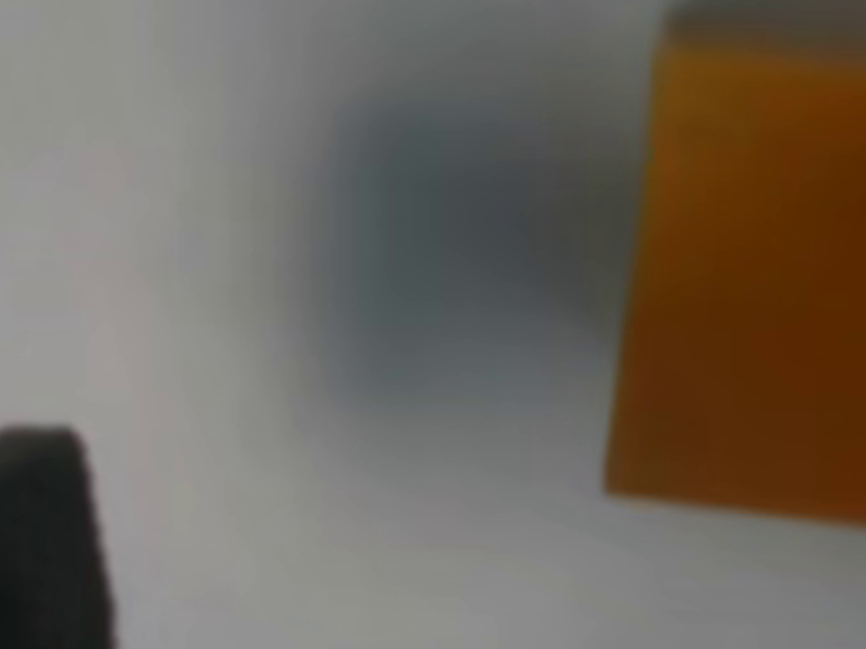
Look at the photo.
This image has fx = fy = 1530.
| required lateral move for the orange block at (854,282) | Right |
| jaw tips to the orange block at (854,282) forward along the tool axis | 2 cm |
